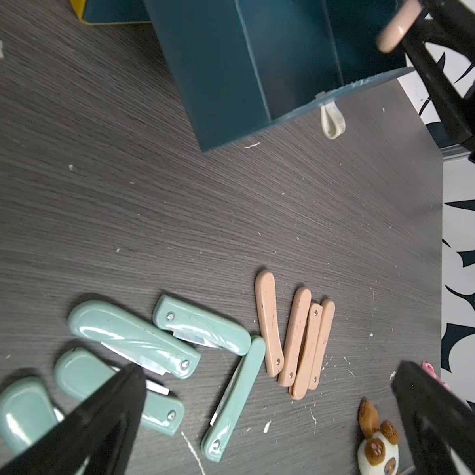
Question: Please estimate the real-world length of the teal knife at (98, 322), taking its longest visible dimension.
(1) 58 mm
(2) 35 mm
(3) 97 mm
Answer: 3

Question: Tell me how far into the scene the teal knife at (98, 322) sits, measured from the camera.
(1) 170 mm
(2) 372 mm
Answer: 1

